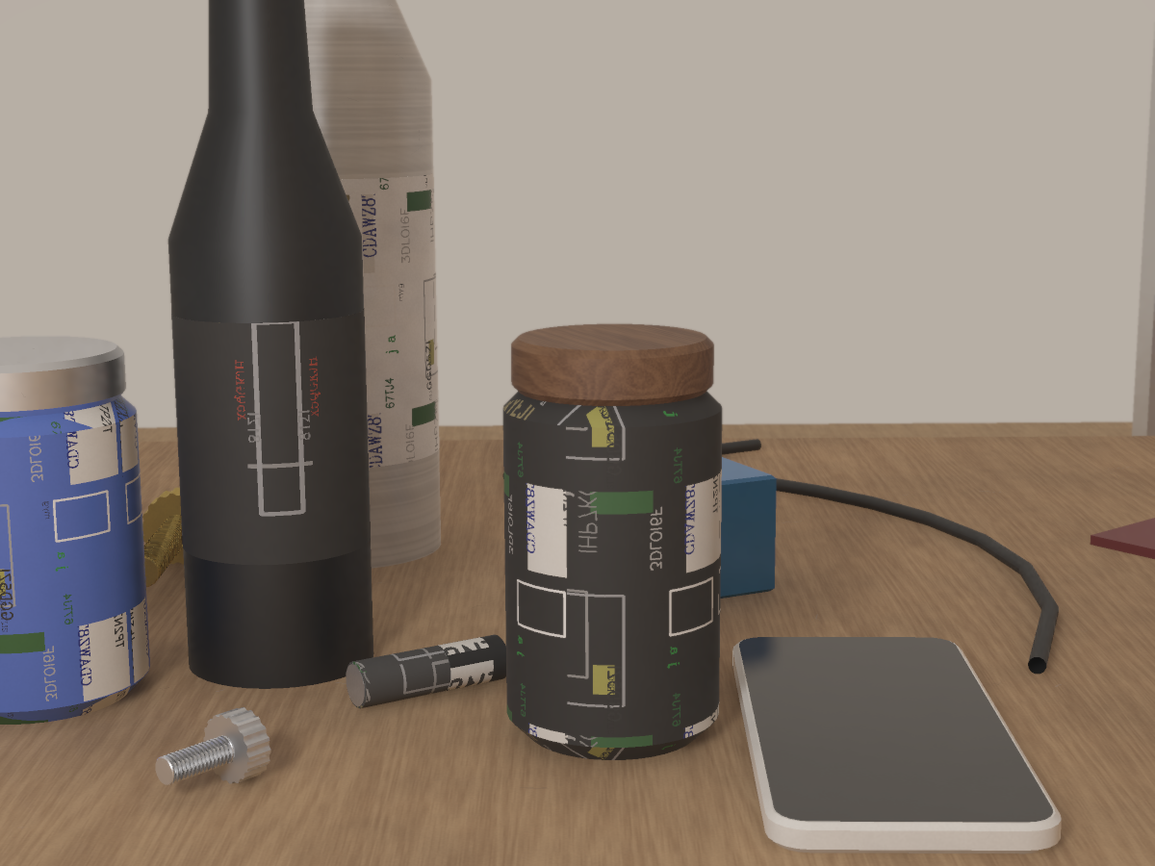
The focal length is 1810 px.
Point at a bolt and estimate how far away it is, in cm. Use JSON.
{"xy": [221, 751], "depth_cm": 48.3}
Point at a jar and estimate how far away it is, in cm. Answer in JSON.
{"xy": [612, 539], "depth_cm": 48.6}
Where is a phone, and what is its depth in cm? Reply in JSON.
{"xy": [885, 750], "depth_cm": 48.8}
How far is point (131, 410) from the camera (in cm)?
54.8
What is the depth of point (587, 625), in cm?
49.1
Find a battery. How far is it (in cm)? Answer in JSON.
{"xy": [425, 671], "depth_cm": 55.0}
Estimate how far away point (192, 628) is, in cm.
57.5
